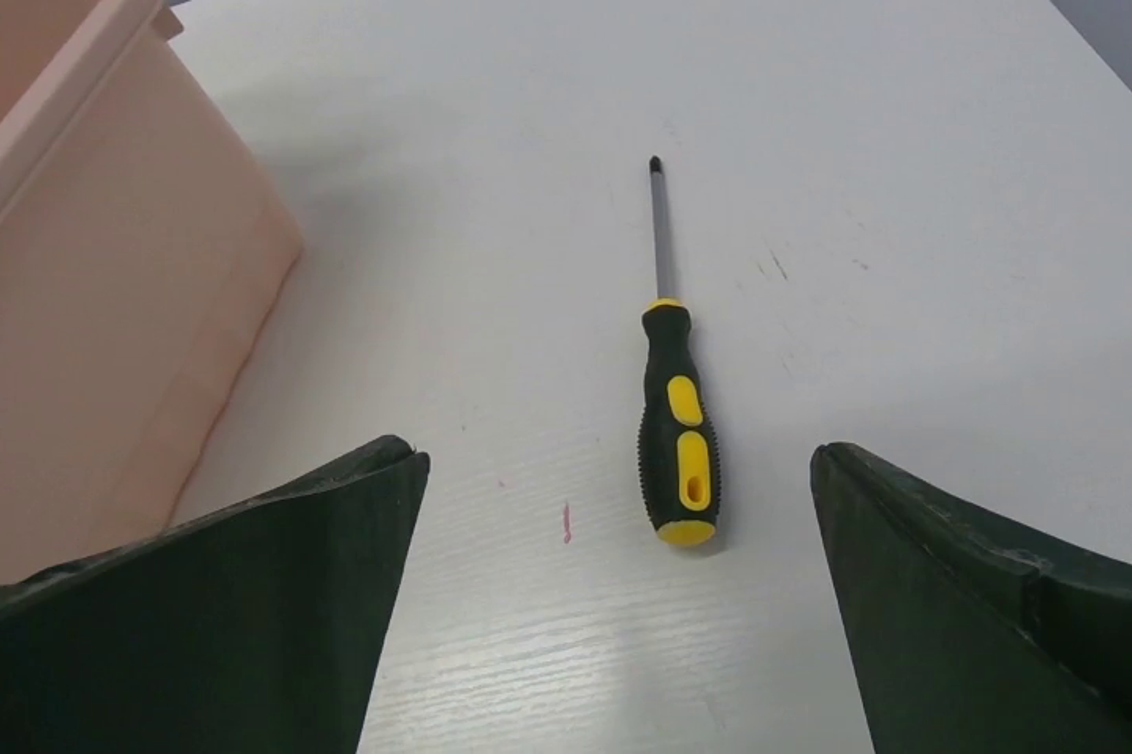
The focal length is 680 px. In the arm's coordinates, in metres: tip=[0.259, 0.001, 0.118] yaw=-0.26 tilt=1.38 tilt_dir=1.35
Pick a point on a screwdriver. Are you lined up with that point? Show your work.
Screwdriver: at (675, 439)
Where the gripper would land if lowered vertically: (677, 563)
Error right in the image ≈ 0.004 m
Error up in the image ≈ 0.034 m
Image right, in the arm's axes = (cos(yaw), sin(yaw)) = (cos(-0.26), sin(-0.26)) = (0.966, -0.257)
Image up, in the arm's axes = (-sin(yaw), cos(yaw)) = (0.257, 0.966)
Move = error right × image right + error up × image up = 0.004 × (0.966, -0.257) + 0.034 × (0.257, 0.966) = (0.013, 0.032) m
New position = tip + move = (0.259, 0.001) + (0.013, 0.032) = (0.272, 0.033) m
Distance to move = √(0.013² + 0.032²) = 0.035 m
Lined up (within 0.02 m)? 0.035 ≥ 0.02, so no
